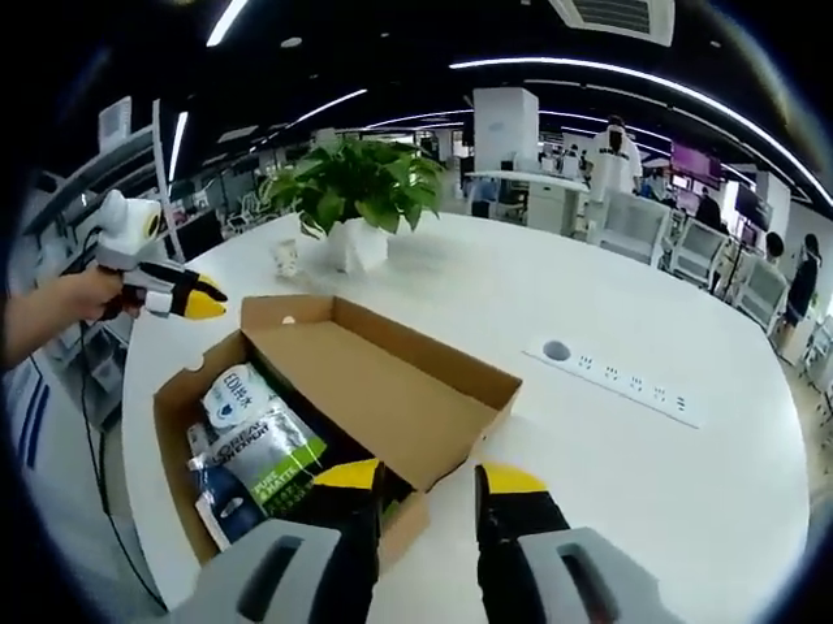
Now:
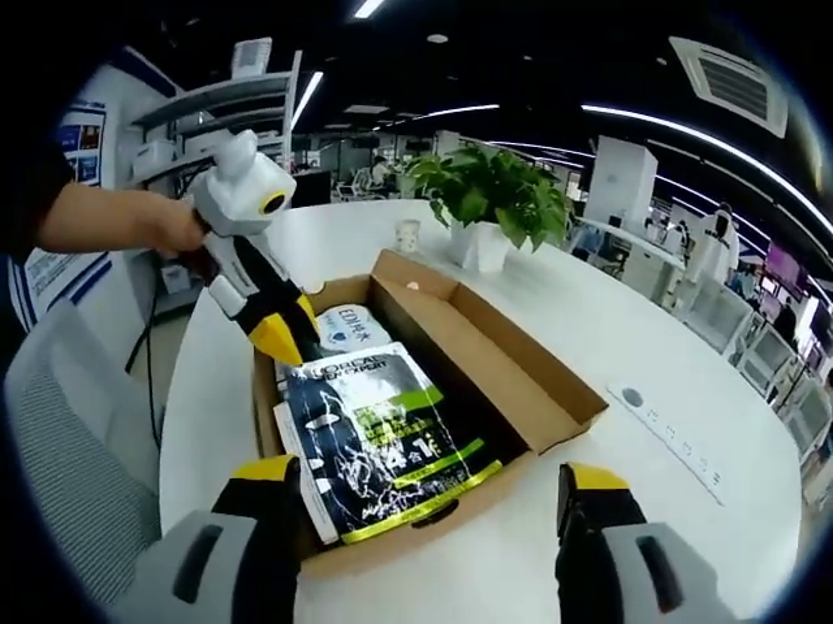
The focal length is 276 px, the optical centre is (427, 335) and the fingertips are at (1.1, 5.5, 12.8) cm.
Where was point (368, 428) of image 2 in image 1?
[268, 502]
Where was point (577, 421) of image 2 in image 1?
[494, 408]
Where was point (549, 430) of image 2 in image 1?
[452, 441]
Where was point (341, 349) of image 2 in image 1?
[230, 423]
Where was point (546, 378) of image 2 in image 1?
[449, 373]
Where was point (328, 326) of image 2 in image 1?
[217, 401]
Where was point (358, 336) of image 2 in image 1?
[242, 402]
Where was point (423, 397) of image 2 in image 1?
[307, 452]
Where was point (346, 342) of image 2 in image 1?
[233, 414]
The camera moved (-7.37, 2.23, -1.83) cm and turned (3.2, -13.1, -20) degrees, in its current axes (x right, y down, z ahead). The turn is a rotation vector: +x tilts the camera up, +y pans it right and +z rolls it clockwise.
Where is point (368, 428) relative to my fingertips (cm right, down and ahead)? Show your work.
In image 1: (268, 502)
Lens distortion: too large to triangulate
Depth ≈ 18.6 cm
Right of the camera ≈ -4.2 cm
Down from the camera ≈ 6.7 cm
Offset = (right, down, depth) - fingertips = (-4.2, 6.7, 18.6) - (1.1, 5.5, 12.8) = (-5.3, 1.2, 5.8) cm
If I closed now, would that point be between the fingertips? no
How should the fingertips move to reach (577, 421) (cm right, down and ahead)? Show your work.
In image 1: (494, 408)
Lens distortion: too large to triangulate
Depth ≈ 26.6 cm
Right of the camera ≈ 16.9 cm
Down from the camera ≈ 9.7 cm
Offset = (right, down, depth) - fingertips = (16.9, 9.7, 26.6) - (1.1, 5.5, 12.8) = (15.8, 4.2, 13.8) cm
If I closed now, would that point be between the fingertips? no
